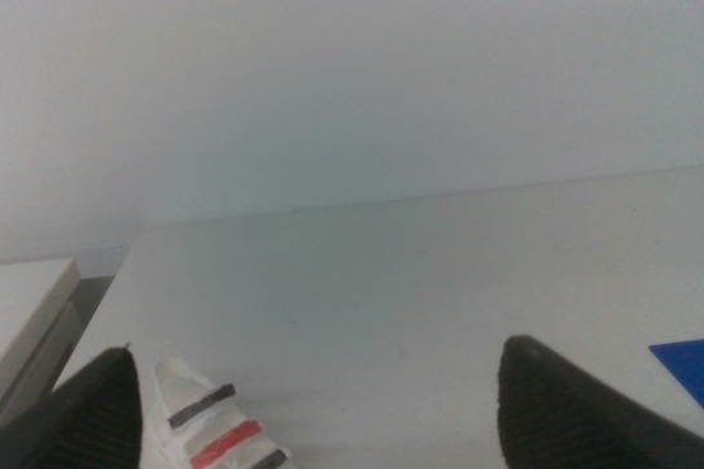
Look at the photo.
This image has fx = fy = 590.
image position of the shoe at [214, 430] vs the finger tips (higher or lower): lower
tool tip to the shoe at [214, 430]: 19.6 cm
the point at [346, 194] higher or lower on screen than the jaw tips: higher
